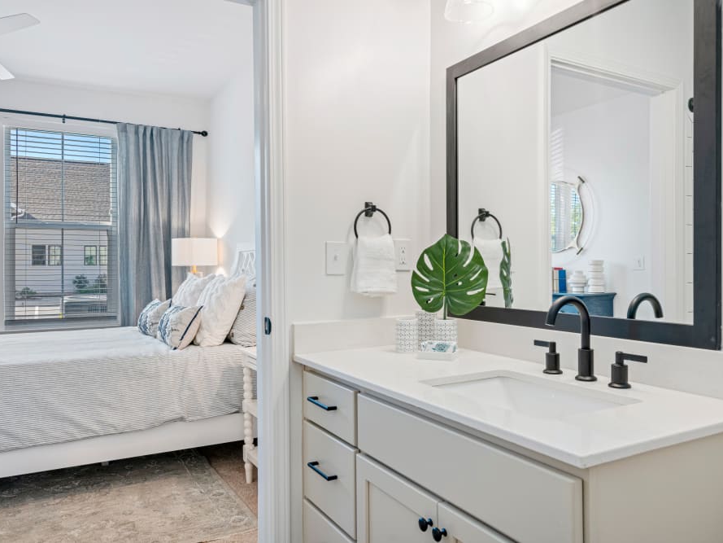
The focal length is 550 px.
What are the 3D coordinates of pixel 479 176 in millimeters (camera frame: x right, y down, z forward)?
(398, -320, 1859)

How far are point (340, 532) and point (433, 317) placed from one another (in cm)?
69

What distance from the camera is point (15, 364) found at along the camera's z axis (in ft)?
8.61

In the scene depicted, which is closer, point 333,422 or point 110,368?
point 333,422

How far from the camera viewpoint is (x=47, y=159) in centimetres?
469

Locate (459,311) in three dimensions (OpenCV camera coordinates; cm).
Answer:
(31, 13, 174)

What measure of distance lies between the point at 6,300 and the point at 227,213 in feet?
6.24

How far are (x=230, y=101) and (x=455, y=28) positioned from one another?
297cm

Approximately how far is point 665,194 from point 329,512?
1.21 metres

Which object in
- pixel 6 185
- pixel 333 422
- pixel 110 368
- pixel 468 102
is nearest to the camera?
pixel 333 422

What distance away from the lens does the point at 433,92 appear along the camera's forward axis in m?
2.05

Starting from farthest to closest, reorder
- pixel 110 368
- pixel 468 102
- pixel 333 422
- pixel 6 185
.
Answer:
pixel 6 185
pixel 110 368
pixel 468 102
pixel 333 422

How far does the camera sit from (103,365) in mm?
2778

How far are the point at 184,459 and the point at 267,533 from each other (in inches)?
65.6

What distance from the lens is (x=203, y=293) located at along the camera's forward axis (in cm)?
348

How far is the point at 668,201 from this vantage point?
4.16 feet

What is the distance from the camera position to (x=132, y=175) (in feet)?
15.9

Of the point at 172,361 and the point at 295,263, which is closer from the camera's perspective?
the point at 295,263

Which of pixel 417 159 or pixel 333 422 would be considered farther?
pixel 417 159

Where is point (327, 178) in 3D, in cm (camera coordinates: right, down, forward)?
(-11, -31, 186)

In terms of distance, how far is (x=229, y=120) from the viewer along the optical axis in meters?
4.54

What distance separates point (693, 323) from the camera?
3.95ft

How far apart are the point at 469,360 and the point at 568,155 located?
658mm
